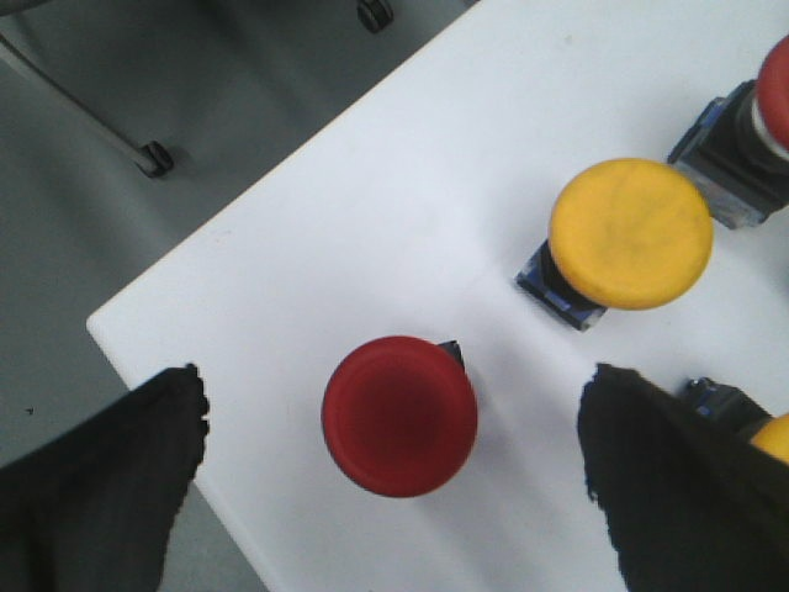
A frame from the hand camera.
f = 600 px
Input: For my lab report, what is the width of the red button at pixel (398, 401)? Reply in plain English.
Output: The red button at pixel (398, 401) is approximately 3.7 centimetres in width.
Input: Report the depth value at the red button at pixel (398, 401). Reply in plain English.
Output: The camera's distance to the red button at pixel (398, 401) comes out to 14.5 centimetres.
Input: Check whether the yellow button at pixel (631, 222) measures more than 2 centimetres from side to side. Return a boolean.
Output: true
